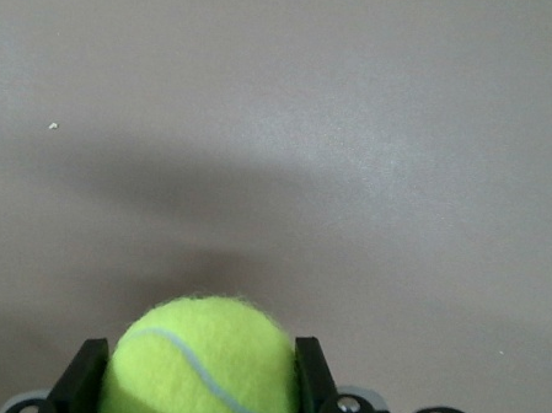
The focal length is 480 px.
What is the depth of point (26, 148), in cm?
31.8
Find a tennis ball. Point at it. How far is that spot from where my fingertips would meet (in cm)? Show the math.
Where the fingertips would meet: at (201, 358), depth ≈ 16.4 cm
Tennis ball: at (198, 401), depth ≈ 12.2 cm
Forward = object depth - fingertip depth = 12.2 - 16.4 = -4.2 cm
Right of the fingertips ≈ 0.2 cm
Down from the fingertips ≈ -0.4 cm
Straight-line distance = sqrt(forward^2 + right^2 + down^2) = sqrt((-4.2)^2 + 0.2^2 + (-0.4)^2) = 4.2 cm
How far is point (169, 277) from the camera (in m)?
0.313
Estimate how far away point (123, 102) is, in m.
0.312
